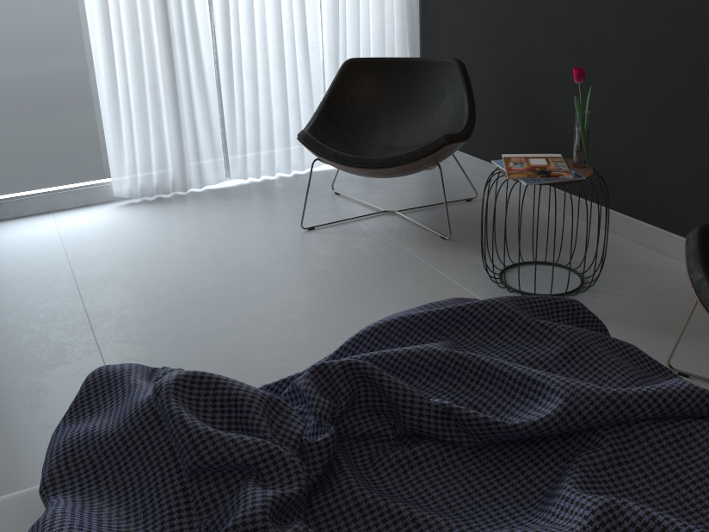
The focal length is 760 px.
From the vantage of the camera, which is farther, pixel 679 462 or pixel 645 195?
pixel 645 195

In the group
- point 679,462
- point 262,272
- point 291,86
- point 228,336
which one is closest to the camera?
point 679,462

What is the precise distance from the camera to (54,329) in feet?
8.77

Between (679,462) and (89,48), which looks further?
(89,48)

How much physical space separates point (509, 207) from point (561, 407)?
105 inches

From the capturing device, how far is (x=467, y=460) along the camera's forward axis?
1.10m

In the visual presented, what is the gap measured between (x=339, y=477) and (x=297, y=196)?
296 cm

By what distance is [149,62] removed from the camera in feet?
12.3

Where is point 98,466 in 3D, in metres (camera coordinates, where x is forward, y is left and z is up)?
(1.08, 0.36, -0.28)

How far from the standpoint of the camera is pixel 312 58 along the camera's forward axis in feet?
13.6

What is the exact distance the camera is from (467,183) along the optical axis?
13.2ft

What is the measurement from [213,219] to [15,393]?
4.99 ft

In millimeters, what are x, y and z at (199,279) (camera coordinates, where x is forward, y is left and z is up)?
(3019, 617, -52)

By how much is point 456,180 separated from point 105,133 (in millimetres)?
1844

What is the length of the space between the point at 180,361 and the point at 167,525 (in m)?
1.50

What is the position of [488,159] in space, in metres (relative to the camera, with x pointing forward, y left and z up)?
(4.02, -0.71, 0.57)

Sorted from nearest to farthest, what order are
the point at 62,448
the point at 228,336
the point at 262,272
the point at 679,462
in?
1. the point at 679,462
2. the point at 62,448
3. the point at 228,336
4. the point at 262,272

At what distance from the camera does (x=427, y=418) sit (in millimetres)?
1099

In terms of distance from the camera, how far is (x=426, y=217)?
3573 mm

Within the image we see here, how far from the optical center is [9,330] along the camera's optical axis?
8.78 ft

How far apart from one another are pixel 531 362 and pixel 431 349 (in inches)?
6.3

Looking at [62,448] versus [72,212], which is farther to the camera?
[72,212]

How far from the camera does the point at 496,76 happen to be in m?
3.79
